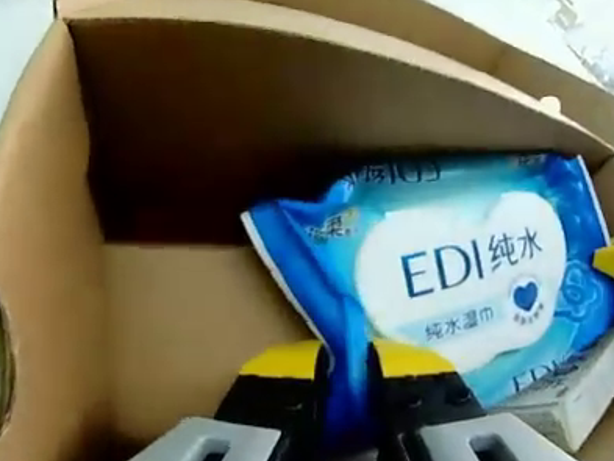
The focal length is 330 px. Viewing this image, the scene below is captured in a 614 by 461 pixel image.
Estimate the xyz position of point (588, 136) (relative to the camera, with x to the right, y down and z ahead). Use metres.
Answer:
(0.152, -0.048, 0.126)

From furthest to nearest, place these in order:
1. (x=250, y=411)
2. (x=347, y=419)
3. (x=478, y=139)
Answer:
(x=478, y=139) > (x=347, y=419) > (x=250, y=411)

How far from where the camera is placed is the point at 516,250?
0.408 ft

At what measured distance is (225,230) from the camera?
0.14 m

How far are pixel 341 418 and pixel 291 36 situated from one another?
115 mm

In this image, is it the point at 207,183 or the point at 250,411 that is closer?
the point at 250,411

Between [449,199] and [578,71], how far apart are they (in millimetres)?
805

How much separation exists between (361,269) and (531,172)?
10.2 cm

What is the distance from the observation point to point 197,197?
0.13 meters

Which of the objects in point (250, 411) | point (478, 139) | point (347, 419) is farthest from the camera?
point (478, 139)

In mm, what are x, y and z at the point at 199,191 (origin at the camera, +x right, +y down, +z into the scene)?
(-42, -14, 124)

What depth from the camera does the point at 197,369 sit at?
0.11m

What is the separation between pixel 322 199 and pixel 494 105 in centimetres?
7.4

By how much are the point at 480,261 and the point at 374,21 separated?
193 millimetres

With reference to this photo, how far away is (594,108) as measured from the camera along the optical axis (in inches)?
6.33

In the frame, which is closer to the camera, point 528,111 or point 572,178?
point 528,111

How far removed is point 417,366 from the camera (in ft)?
0.29

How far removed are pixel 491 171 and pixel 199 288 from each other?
133 millimetres

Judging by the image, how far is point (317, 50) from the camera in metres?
0.08

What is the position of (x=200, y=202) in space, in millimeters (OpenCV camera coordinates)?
(-44, -11, 132)

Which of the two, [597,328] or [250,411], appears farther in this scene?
[597,328]

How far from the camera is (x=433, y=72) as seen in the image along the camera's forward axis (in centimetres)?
8.7

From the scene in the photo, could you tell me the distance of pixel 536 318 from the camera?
0.12 metres
